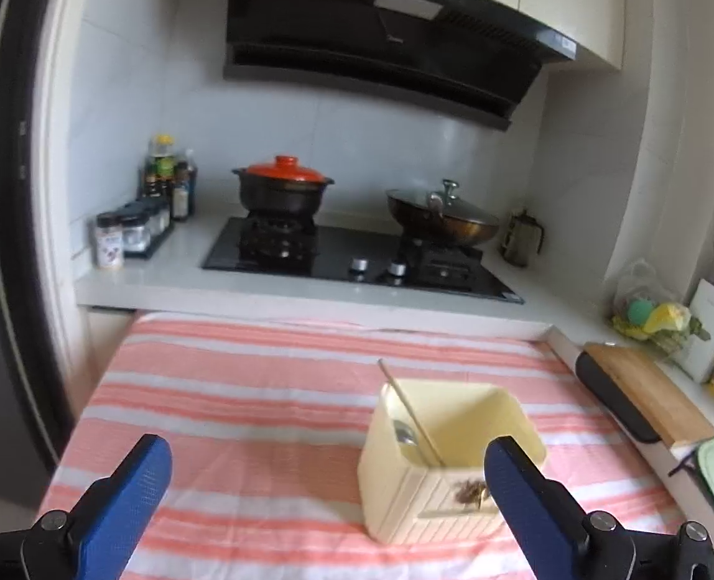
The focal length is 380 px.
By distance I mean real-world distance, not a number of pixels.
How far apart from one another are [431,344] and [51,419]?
2.805ft

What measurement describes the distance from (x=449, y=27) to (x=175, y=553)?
3.956ft

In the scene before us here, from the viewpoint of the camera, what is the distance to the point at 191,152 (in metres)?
1.023

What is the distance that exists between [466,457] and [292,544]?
234 millimetres

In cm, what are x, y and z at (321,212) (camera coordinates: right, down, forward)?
(-11.3, -25.0, 122.4)

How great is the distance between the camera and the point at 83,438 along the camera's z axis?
348 mm

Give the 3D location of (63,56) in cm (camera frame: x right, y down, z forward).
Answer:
(-45.2, -39.7, 39.4)

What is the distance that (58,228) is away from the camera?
51.1 centimetres

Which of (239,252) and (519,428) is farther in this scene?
(239,252)

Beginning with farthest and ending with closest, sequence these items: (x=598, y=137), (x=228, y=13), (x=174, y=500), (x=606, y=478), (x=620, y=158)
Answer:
(x=598, y=137) → (x=620, y=158) → (x=228, y=13) → (x=606, y=478) → (x=174, y=500)

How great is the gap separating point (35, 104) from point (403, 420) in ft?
2.307

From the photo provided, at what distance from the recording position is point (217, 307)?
0.662 meters

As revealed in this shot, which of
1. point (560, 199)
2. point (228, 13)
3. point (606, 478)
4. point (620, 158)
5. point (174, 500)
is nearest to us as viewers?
point (174, 500)

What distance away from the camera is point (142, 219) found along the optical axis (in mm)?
719

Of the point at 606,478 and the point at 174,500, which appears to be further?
the point at 606,478

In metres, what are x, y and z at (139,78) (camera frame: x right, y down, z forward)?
(-0.528, -0.555, 0.748)

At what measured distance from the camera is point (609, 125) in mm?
880

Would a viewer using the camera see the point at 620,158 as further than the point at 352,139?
No

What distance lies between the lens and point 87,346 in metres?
0.650

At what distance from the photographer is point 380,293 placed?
77.8cm

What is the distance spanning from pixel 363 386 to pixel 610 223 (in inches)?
33.46

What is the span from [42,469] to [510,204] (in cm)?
171.9

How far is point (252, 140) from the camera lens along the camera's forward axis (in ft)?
3.576
